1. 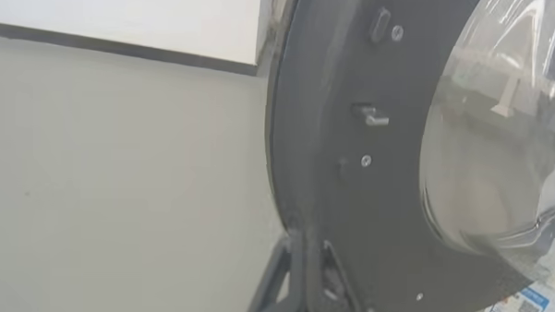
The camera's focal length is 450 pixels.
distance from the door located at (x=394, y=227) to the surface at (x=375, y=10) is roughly 14.5 cm
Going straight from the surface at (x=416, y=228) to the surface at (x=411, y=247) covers 1.7 cm.
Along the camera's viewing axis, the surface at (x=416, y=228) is 30.1 cm out.
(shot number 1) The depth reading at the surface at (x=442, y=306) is 37.7 cm.
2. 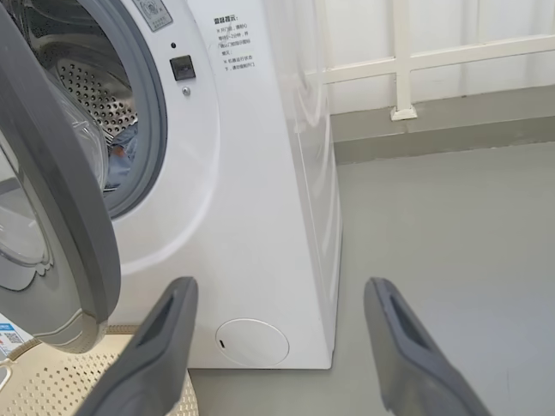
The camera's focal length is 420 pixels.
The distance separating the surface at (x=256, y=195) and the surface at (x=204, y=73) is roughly 13.2 cm.
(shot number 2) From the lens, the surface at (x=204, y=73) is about 40.7 cm away.
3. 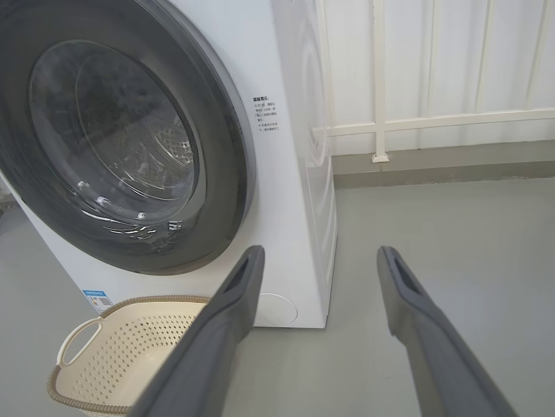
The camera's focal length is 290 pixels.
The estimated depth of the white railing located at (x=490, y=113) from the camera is 100.2 cm.
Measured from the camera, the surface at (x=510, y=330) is 49.1 cm away.
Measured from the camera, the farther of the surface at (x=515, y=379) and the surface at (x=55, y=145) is the surface at (x=55, y=145).
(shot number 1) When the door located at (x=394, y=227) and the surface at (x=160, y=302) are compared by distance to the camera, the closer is the door located at (x=394, y=227).
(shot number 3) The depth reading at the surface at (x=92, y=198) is 55.8 cm.
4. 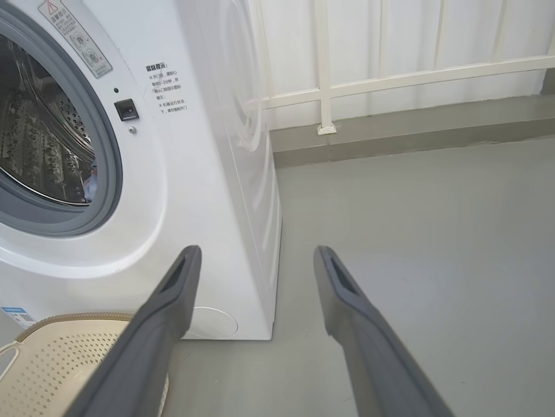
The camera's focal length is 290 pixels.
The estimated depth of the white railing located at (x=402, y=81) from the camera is 101.5 cm.
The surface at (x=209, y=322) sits 48.7 cm from the camera.
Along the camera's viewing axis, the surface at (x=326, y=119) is 107.2 cm out.
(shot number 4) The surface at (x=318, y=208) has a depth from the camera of 86.9 cm.
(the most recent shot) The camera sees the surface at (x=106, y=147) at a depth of 31.6 cm.
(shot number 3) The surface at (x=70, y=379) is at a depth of 52.0 cm.
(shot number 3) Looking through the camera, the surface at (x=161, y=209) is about 53.9 cm away.
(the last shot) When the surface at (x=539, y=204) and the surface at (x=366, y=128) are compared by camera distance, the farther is the surface at (x=366, y=128).
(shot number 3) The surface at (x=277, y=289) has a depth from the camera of 55.3 cm.
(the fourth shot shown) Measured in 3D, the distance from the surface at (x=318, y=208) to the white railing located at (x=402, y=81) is 56.1 cm.
